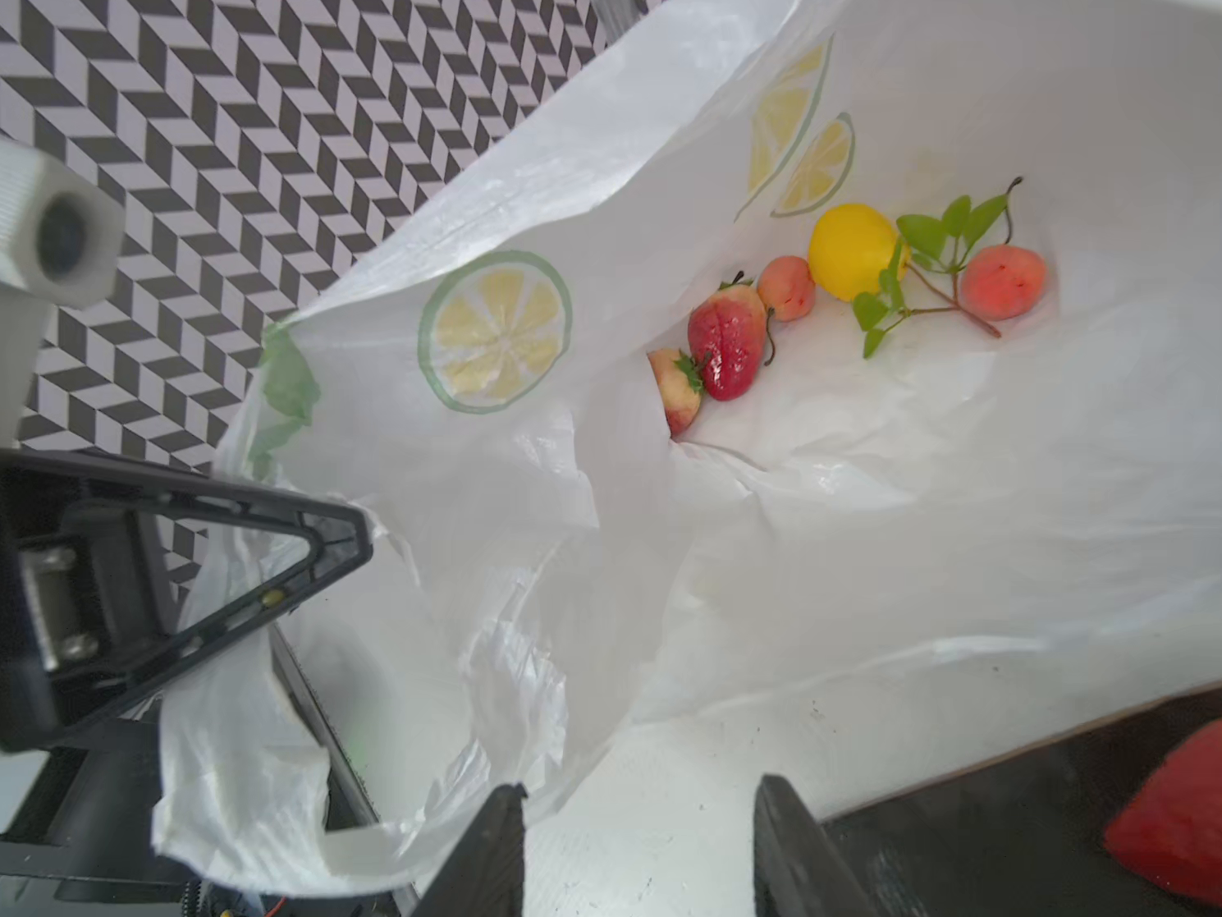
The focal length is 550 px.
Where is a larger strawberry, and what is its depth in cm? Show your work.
Pixel: (729, 318)
Edge pixels: (689, 341), (765, 341)
Size in the image = 765 − 689 = 76 px
Actual size ≈ 4.7 cm
Depth = focal length × actual size ÷ size in the image = 550 × 4.7 ÷ 76 = 34.0 cm
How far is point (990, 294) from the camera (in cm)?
30.9
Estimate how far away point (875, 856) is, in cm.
21.5
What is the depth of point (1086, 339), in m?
0.284
